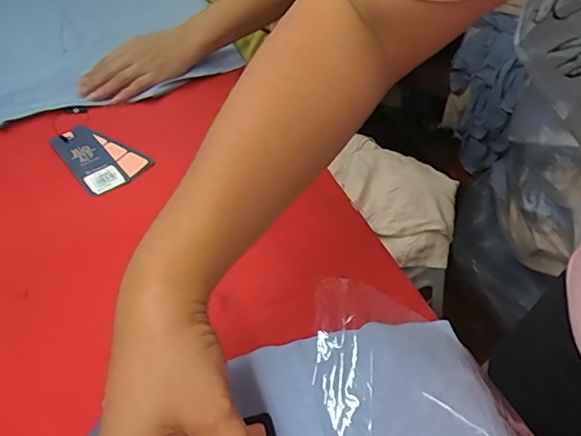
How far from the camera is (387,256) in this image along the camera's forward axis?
0.520 metres

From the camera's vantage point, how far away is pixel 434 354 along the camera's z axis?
0.365 m

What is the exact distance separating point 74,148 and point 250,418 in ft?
1.269

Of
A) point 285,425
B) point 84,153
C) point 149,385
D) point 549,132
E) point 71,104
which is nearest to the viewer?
point 149,385

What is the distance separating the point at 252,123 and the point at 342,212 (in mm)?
244

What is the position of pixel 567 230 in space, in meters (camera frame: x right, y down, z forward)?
(0.540, 0.024, 1.008)

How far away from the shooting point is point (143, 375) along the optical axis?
0.255m

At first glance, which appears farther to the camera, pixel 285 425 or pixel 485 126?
pixel 485 126

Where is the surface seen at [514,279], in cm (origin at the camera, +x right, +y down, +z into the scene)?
(56.1, 15.4, 129.7)

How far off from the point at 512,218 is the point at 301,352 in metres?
0.907

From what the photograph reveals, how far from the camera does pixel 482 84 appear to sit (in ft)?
4.139

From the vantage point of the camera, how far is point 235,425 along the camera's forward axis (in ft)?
0.866

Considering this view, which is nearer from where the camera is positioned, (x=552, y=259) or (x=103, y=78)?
(x=103, y=78)

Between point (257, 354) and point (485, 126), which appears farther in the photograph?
point (485, 126)

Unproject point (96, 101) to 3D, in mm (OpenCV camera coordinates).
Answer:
(-244, -147, 653)

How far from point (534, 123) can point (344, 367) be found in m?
0.879

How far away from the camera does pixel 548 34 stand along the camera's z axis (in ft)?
2.514

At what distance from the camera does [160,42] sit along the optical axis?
2.232 ft

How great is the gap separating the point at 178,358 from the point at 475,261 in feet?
3.853

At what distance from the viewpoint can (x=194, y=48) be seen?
0.696 m

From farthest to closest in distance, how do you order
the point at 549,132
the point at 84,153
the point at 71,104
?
1. the point at 549,132
2. the point at 71,104
3. the point at 84,153

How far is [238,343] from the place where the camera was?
1.364ft

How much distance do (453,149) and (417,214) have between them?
104.0cm
